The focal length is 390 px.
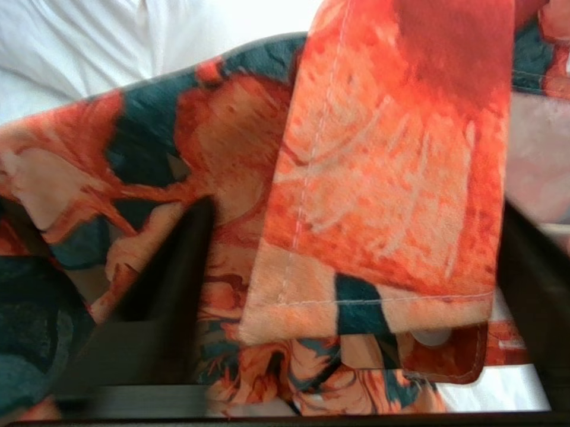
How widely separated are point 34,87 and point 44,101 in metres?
0.049

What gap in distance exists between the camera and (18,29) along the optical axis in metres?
0.829

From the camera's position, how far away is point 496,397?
608mm

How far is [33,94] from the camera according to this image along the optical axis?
888mm

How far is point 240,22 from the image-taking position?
0.797 meters

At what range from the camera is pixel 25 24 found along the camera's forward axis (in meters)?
0.826

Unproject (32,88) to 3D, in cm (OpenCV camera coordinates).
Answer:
(-56.1, -27.8, 89.4)

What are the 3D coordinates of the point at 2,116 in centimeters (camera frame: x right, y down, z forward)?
(-58.3, -20.1, 83.5)

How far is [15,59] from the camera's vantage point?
0.856 m

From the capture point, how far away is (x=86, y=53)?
0.820 m

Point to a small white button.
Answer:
[429, 337]

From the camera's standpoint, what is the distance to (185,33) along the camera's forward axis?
0.791 meters
